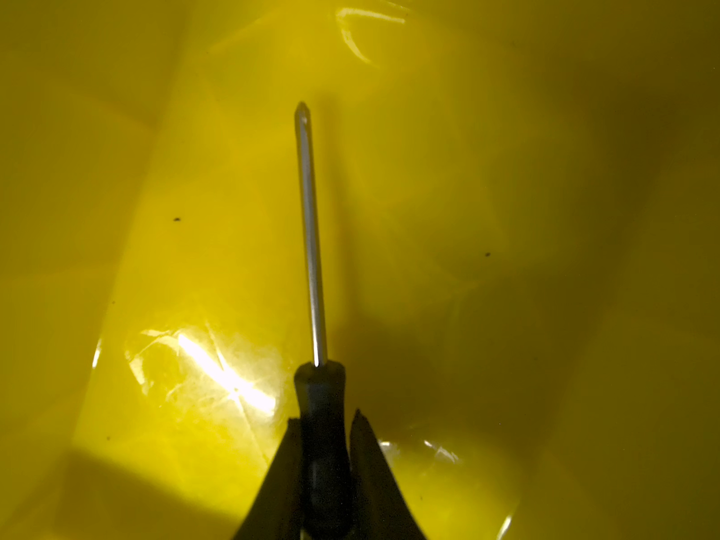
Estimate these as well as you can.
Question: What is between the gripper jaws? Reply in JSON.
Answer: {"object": "screwdriver", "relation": "between", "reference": "gripper jaws"}

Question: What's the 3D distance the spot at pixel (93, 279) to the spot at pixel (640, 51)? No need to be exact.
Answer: 7 in

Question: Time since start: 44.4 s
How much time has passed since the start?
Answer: 44.4 seconds

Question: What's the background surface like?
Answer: Shiny, creased yellow plastic-like sheet

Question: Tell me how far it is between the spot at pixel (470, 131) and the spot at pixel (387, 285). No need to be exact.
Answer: 2 in

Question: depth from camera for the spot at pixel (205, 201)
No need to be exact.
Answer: 4 in

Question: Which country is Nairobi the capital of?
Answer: Kenya

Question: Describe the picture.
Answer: A screwdriver with a black handle and a metal shaft is held between two dark gripper jaws over a shiny yellow surface.

